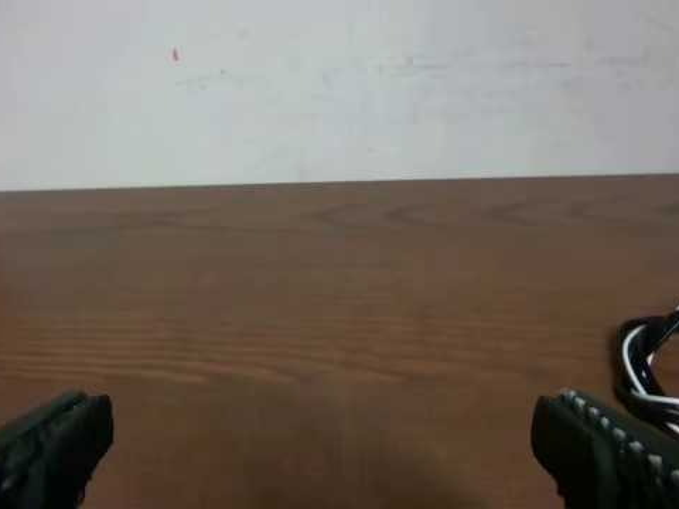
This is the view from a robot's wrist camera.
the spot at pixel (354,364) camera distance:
335 mm
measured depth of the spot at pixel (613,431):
78 mm
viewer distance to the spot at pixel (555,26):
525 mm
